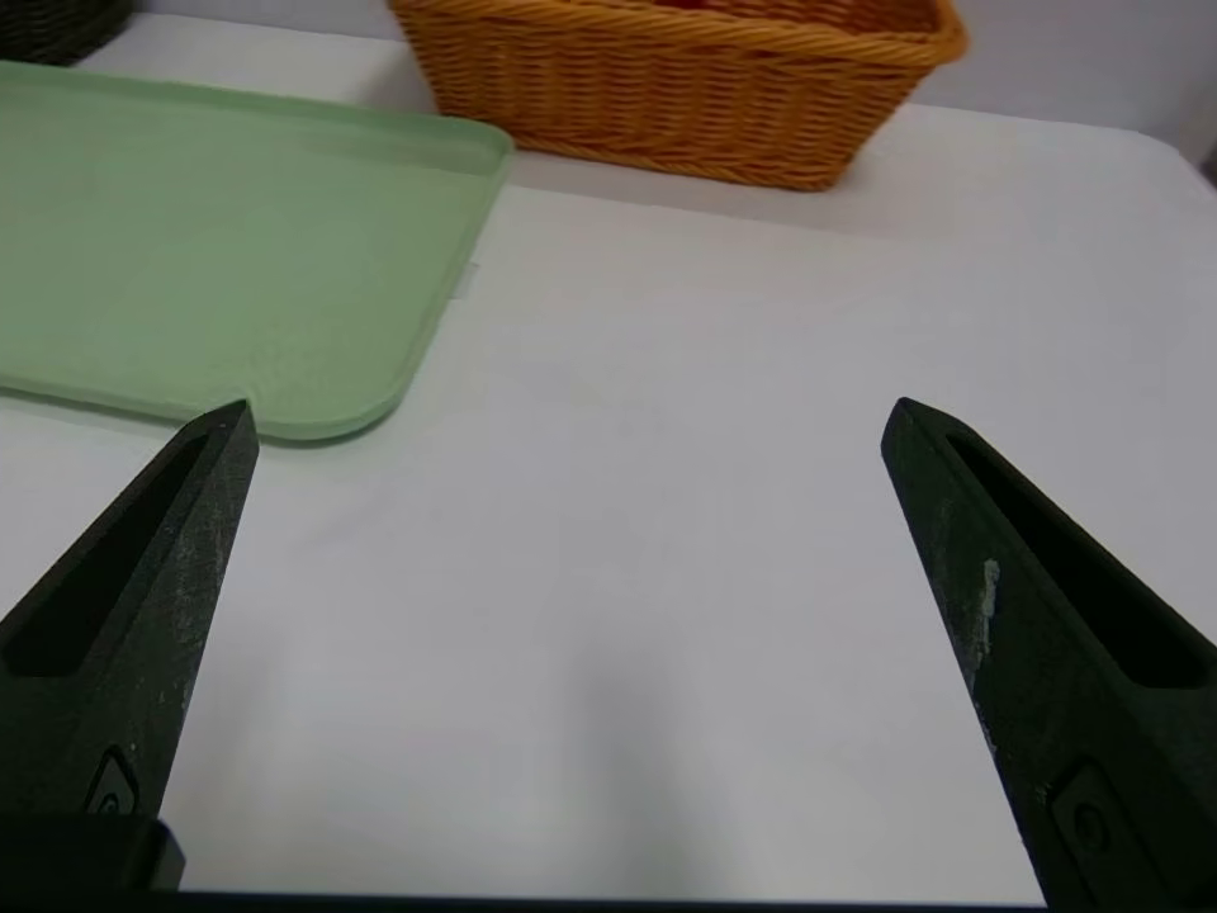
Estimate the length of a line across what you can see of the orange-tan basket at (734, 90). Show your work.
True size ≈ 23.9 cm
Edge pixels: (435, 95), (908, 95)
Size in pixels = 908 - 435 = 473 px
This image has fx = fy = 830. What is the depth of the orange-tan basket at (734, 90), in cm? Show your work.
Depth = focal length · true size / size in pixels = 830 · 23.9 / 473 = 41.9 cm
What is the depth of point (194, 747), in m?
0.205
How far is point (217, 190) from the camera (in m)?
0.409
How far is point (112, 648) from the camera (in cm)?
7.5
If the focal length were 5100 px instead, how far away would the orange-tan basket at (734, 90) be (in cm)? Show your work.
Depth = focal length · true size / size in pixels = 5100 · 23.9 / 473 = 257.7 cm
